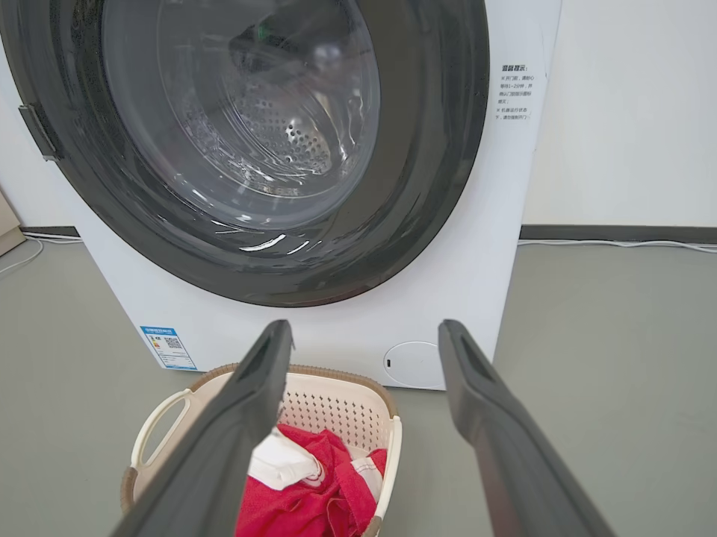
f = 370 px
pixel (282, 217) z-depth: 46.6 cm
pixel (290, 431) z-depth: 53.9 cm
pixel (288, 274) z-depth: 47.4 cm
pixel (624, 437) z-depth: 52.9 cm
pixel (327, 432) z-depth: 54.1 cm
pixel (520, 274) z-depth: 81.6 cm
